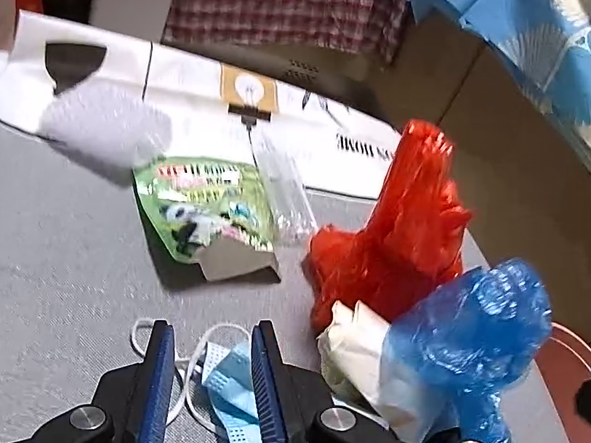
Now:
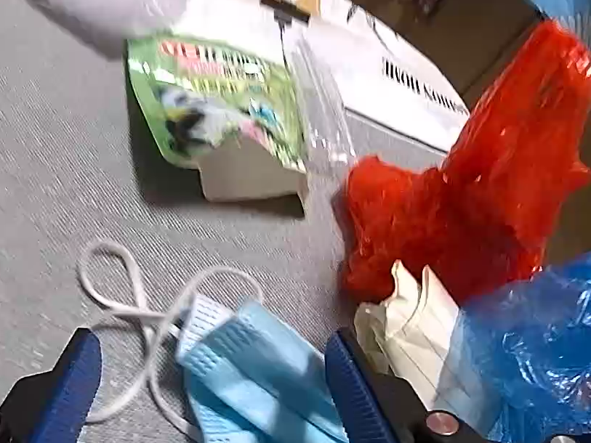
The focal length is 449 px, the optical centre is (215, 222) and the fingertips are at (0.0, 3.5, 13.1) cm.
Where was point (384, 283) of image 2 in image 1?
[330, 317]
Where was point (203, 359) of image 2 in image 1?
[218, 380]
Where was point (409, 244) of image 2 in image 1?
[350, 287]
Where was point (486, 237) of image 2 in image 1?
[407, 271]
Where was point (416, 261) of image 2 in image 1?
[358, 297]
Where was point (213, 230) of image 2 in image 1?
[216, 300]
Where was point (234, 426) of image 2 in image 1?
[244, 422]
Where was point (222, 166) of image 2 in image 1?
[214, 258]
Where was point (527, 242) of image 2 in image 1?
[425, 269]
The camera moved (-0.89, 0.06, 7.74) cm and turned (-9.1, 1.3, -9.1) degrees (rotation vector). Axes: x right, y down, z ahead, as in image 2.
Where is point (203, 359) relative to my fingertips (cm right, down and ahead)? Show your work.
Same point in image 1: (218, 380)
Lens distortion: too large to triangulate
Estimated depth ≈ 11.9 cm
Right of the camera ≈ -0.3 cm
Down from the camera ≈ 3.8 cm
From the fingertips = (right, down, depth) - fingertips = (-0.3, 3.8, 11.9) - (0.0, 3.5, 13.1) = (-0.3, 0.3, -1.2) cm
Would the fingertips close on that exact spot? yes
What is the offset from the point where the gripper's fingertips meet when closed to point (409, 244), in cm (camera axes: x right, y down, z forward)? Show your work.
Same point in image 1: (350, 287)
Lens distortion: too large to triangulate
Estimated depth ≈ 15.5 cm
Right of the camera ≈ 7.2 cm
Down from the camera ≈ 0.8 cm
From the fingertips = (right, down, depth) - fingertips = (7.2, 0.8, 15.5) - (0.0, 3.5, 13.1) = (7.2, -2.7, 2.4) cm
Would the fingertips close on that exact spot? no
